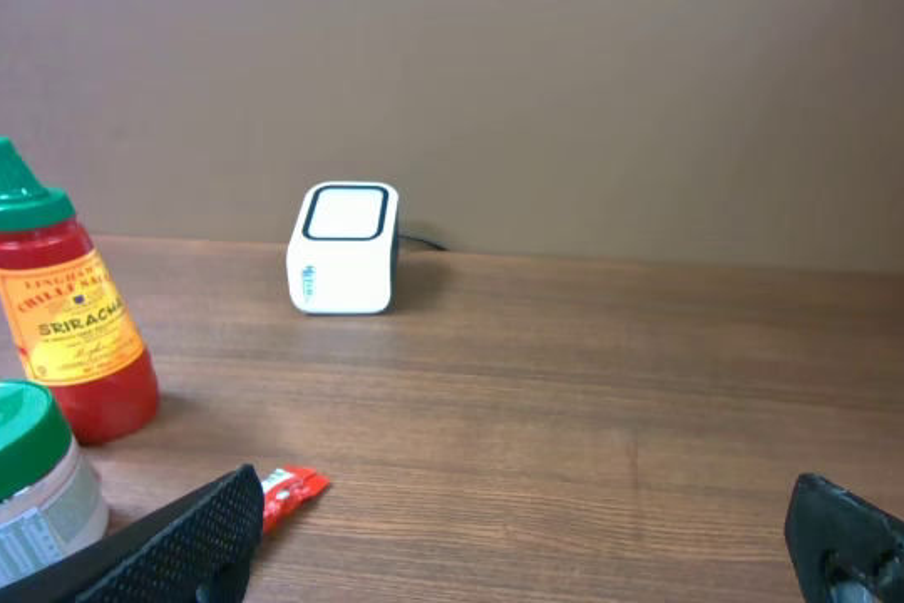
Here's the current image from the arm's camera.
For the fingertips to be even with the barcode located at x=25, y=546, the arm must advance 10 cm.
For the fingertips to be even with the thin red packet, the arm must advance 16 cm.
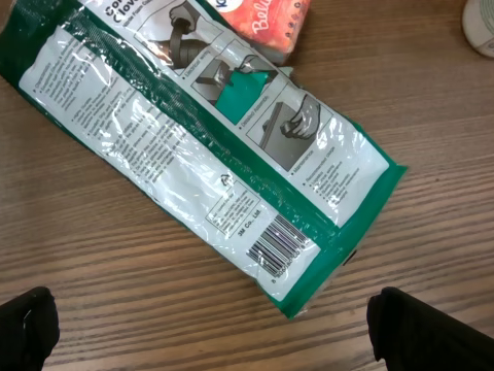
For the fingertips to be even with the green packet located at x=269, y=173, the arm must advance 13 cm.
For the fingertips to be even with the barcode, the arm must advance 12 cm.
